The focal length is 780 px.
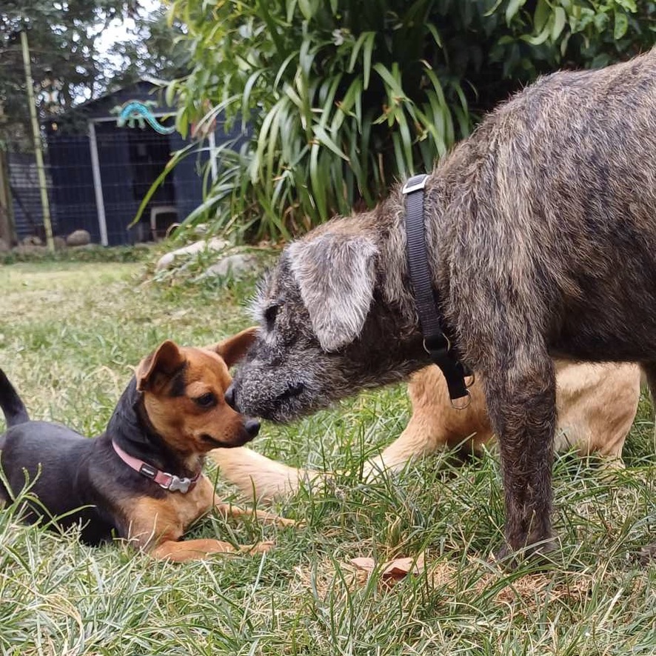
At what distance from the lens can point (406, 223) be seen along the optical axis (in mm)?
2287

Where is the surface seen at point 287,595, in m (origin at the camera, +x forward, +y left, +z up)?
(2.09, 0.11, -0.72)

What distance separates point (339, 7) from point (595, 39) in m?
1.80

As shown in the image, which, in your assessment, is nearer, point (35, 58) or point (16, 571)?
point (16, 571)

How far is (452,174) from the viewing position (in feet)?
7.68

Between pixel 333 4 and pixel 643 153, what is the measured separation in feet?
12.7

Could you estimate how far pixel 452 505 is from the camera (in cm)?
254

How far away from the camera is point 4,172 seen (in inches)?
566

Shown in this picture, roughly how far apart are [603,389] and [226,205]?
17.3 ft

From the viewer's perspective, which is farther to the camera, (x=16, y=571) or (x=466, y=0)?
(x=466, y=0)

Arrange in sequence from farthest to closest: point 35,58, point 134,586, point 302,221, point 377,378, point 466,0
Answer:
point 35,58 → point 302,221 → point 466,0 → point 377,378 → point 134,586

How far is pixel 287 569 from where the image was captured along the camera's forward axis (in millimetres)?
2293

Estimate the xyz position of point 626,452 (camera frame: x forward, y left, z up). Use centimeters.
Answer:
(313, -120, -50)

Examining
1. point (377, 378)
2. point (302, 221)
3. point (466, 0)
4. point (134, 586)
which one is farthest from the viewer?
point (302, 221)

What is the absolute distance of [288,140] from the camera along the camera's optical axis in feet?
19.5

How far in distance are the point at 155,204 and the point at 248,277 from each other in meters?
9.49

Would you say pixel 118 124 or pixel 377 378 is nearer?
pixel 377 378

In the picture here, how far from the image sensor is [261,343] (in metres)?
2.61

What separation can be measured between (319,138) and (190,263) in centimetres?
196

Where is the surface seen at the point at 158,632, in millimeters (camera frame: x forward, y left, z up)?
(1859, 403, -726)

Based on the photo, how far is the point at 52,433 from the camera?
3.10 metres

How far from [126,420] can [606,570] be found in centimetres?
164

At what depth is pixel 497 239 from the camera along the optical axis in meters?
2.08
